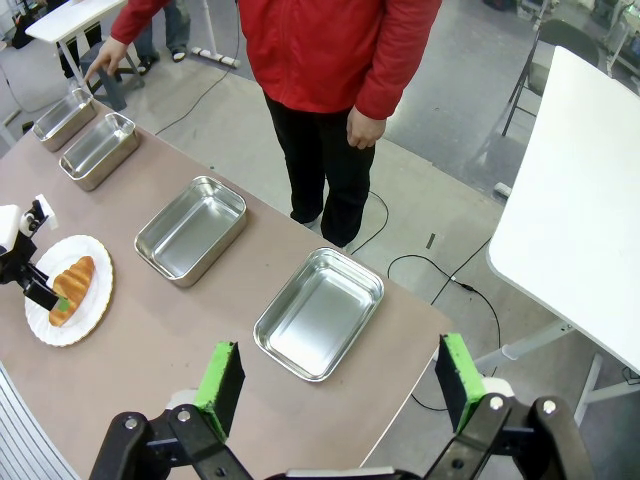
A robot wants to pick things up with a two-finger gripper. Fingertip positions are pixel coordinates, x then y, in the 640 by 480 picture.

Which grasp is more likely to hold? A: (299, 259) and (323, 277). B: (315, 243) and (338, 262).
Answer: A

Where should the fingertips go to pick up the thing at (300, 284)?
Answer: [[289, 268], [306, 303]]

